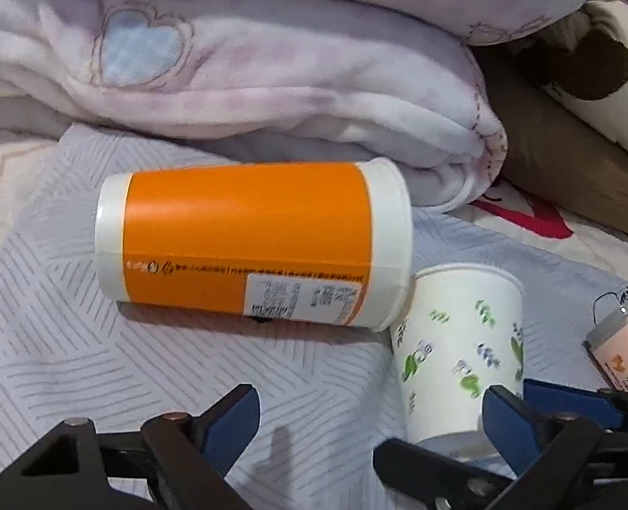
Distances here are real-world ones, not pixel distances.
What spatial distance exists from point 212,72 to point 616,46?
1.147ft

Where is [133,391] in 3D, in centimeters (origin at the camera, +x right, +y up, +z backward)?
(-7.9, -5.7, -17.8)

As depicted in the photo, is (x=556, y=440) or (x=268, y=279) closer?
(x=556, y=440)

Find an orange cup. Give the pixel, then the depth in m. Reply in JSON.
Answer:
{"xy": [255, 243], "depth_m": 0.178}

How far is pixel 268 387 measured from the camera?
19.7 cm

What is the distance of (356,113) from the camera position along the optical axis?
271 mm

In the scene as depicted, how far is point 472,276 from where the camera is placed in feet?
0.662

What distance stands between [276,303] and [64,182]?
0.160m

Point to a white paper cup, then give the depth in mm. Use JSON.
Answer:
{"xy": [456, 352], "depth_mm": 182}

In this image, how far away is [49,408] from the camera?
0.160 m

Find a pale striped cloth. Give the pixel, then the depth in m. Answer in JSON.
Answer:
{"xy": [57, 367], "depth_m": 0.173}

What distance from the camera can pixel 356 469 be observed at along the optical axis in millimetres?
179

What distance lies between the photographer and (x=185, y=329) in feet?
0.676

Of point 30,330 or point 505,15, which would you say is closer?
point 30,330

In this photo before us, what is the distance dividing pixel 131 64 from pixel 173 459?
0.247 metres

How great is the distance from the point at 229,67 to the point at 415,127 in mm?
120

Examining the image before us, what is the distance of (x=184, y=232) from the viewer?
175 millimetres

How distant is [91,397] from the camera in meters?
0.170

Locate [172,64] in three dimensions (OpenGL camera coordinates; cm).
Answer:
(-8.8, 11.7, -25.2)
